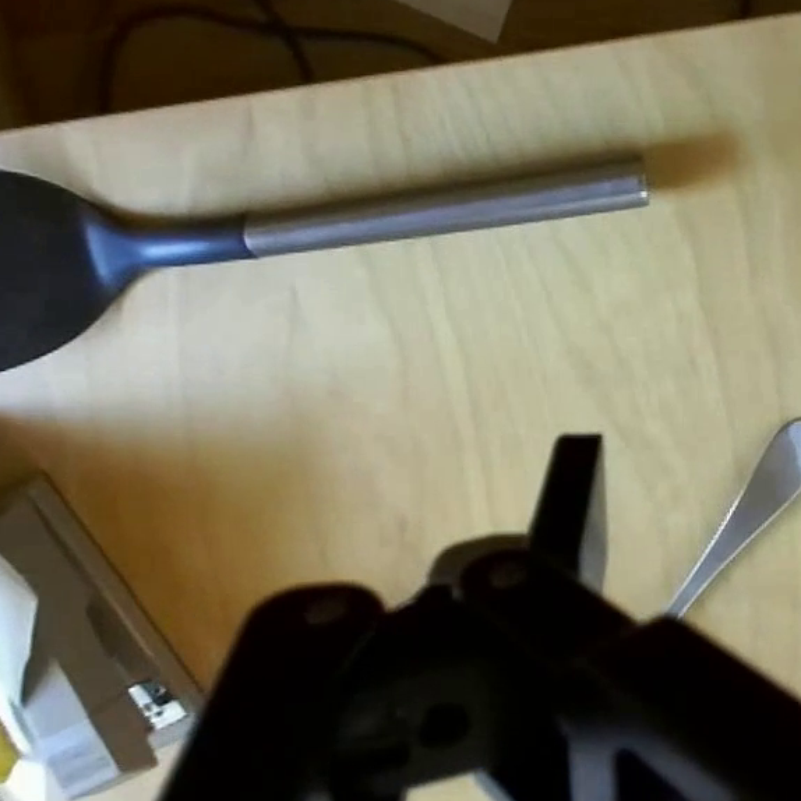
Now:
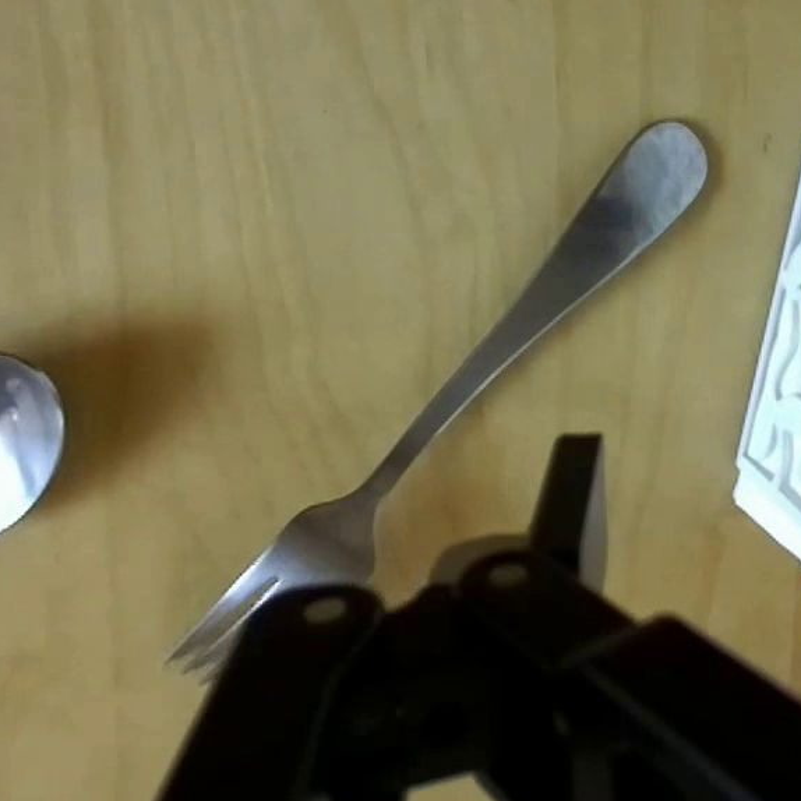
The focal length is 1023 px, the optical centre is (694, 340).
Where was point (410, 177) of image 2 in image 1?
[645, 470]
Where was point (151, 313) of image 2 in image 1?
hidden
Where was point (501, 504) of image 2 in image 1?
hidden
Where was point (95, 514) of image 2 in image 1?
hidden
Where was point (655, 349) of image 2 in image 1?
out of view
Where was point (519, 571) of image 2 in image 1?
on the gripper
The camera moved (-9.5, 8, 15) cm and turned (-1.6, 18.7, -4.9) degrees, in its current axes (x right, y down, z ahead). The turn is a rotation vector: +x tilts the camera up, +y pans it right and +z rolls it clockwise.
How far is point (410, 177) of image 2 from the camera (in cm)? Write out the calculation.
Match in image 1: (645, 470)
Lens distortion: small
With the camera's turn undone = (645, 470) rotated by (1.6, -18.7, 4.9) degrees = (282, 429)
Parallax in y = 429 − 177 = 252 px
Pixels from centre = 429 − 340 = 89 px
Depth = (focal length × move down − pixels from centre × move ahead) ÷ parallax = (1023 × 8 − 89 × 15) ÷ 252 = (8184 − 1335) ÷ 252 = 6849 ÷ 252 = 27.2 cm
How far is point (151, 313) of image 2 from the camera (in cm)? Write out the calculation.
Match in image 1: hidden, so can't triangulate
Depth by eye ≈ 26.4 cm
